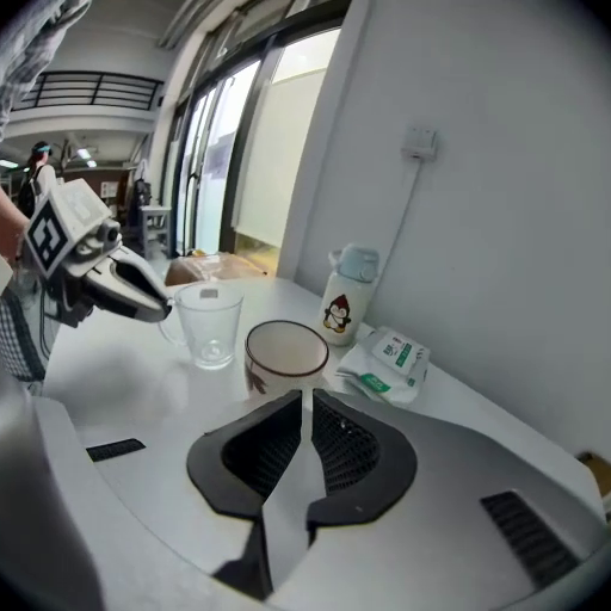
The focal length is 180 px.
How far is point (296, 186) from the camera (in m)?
0.559
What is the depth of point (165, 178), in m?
2.338
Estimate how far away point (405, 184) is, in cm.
38.3
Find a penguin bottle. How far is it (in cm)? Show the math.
Pixel: (347, 298)
Endpoints: (341, 346), (357, 244)
Apparent span = sqrt((357 - 341)^2 + (346 - 244)^2) = 103 px
Physical span: about 18.2 cm
Depth = focal length * physical span / apparent span = 180 * 18.2 / 103 = 31.8 cm
